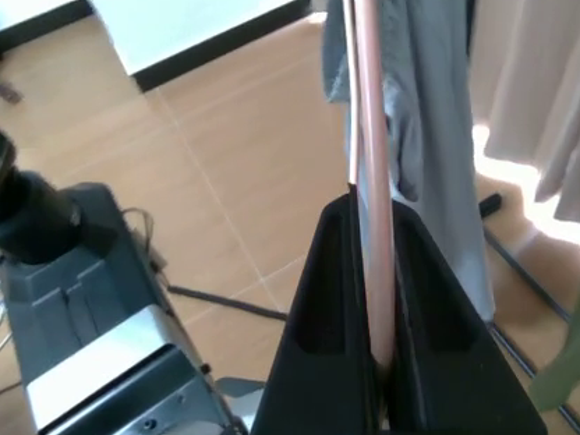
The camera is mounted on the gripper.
The extra depth of the surface at (271, 292) over the surface at (499, 248) is 17.5 centimetres.
The range from the camera to the surface at (190, 254) is 141.9 centimetres.
The surface at (149, 372) is at a depth of 39.0 centimetres.
Between the surface at (271, 292) and the surface at (155, 342), the distance is 86.4 centimetres.
A straight line from the surface at (190, 254) to the surface at (499, 248) would be 88.7 centimetres long.
